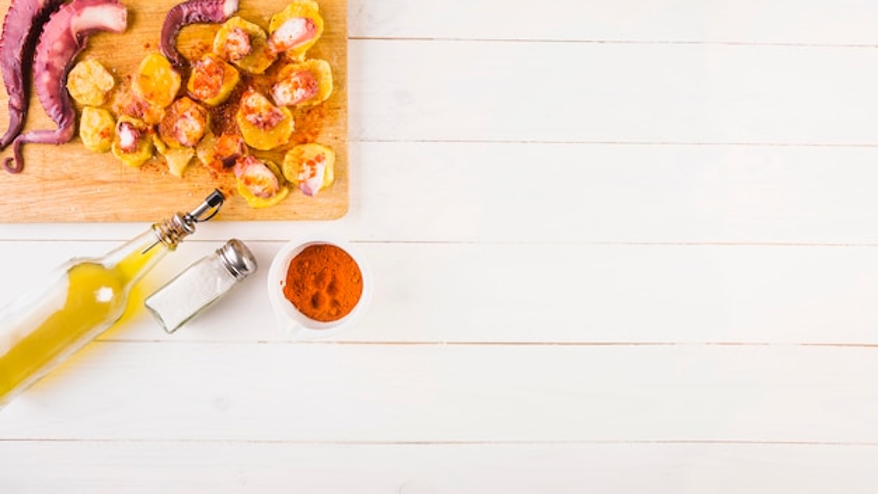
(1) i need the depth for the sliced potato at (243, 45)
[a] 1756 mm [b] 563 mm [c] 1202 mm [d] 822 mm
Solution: [d]
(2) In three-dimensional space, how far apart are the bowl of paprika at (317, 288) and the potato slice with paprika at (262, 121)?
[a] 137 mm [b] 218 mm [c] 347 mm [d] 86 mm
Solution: [a]
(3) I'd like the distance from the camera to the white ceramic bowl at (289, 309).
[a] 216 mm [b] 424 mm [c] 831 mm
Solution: [c]
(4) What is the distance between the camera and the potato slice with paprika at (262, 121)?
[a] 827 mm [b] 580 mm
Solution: [a]
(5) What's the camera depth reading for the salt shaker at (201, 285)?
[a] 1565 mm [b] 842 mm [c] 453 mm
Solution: [b]
